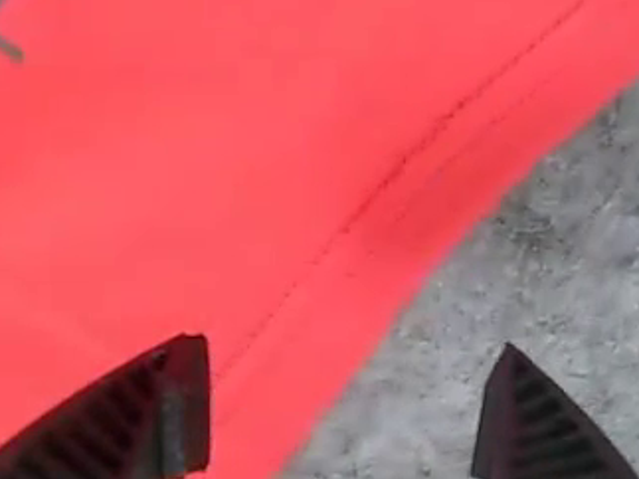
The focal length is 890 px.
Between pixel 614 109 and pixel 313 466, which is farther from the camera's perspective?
pixel 313 466

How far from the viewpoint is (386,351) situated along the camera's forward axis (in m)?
0.182

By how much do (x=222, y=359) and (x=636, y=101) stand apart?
0.301ft

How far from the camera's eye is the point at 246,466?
190 mm

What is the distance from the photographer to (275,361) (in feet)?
0.585

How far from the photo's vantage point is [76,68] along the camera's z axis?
0.154 meters

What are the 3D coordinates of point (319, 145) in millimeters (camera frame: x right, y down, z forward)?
(0, -17, 162)

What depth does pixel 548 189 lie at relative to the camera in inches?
6.70

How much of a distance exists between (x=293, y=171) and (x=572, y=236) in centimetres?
5.5

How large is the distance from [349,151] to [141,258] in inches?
1.73

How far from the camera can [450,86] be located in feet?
0.526

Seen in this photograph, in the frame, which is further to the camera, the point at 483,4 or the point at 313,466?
the point at 313,466

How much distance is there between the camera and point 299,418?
7.29 inches

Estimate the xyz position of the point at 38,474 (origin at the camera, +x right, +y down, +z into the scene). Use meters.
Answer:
(-0.031, 0.026, 0.099)

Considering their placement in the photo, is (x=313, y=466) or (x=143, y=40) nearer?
(x=143, y=40)

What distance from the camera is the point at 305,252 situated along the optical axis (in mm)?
169

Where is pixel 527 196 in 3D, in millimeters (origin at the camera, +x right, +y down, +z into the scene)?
(39, -8, 170)

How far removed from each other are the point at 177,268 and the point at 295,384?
0.114ft

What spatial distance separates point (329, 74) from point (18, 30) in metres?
0.055

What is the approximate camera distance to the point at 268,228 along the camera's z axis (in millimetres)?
167

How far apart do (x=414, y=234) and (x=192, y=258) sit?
4.2 cm
